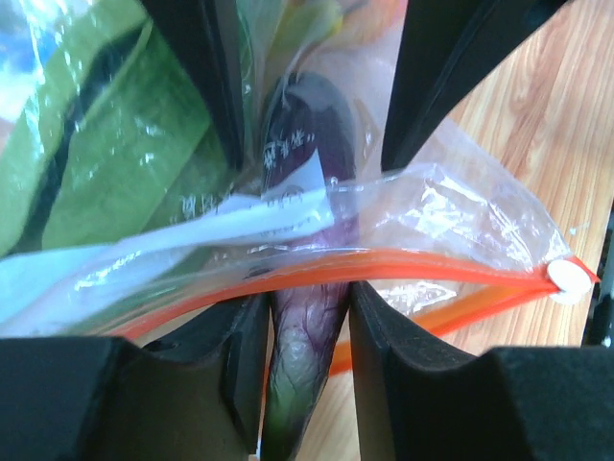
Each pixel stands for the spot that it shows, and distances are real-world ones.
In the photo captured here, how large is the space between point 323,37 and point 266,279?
14.5cm

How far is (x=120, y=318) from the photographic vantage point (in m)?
0.117

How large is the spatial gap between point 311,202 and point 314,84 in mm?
59

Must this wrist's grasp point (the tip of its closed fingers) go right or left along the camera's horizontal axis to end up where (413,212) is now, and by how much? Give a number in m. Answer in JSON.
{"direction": "right", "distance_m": 0.054}

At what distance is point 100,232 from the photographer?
0.424 ft

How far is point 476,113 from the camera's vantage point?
0.233 m

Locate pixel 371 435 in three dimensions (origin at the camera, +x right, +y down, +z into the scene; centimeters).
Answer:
(1.4, 4.8, 8.9)

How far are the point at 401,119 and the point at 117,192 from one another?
0.100 m

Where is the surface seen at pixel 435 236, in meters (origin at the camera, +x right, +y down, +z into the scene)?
(0.063, 0.001, 0.194)

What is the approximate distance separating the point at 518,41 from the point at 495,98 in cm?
17.2

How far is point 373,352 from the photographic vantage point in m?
0.087

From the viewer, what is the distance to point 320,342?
0.396 feet

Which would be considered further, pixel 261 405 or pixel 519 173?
pixel 519 173

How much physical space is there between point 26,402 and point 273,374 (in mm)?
93

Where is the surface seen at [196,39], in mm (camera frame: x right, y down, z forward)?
(-28, -46, 88)

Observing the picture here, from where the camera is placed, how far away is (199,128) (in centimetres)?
13.7

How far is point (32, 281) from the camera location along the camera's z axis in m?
0.122

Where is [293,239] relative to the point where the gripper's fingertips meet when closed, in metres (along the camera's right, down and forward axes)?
(-0.006, -0.017, -0.022)

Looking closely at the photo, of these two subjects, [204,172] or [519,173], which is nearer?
[204,172]

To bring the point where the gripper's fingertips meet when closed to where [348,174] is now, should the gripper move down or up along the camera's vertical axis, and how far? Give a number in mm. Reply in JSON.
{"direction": "up", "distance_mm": 40}

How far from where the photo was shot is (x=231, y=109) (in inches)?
4.33

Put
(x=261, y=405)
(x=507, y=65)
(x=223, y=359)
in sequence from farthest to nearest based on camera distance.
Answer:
(x=507, y=65), (x=261, y=405), (x=223, y=359)

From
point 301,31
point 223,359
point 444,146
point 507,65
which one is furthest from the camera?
point 507,65

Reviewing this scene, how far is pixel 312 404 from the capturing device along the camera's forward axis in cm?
11.8

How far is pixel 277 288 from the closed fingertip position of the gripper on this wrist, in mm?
34

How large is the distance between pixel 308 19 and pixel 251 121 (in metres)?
0.075

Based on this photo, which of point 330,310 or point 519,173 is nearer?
point 330,310
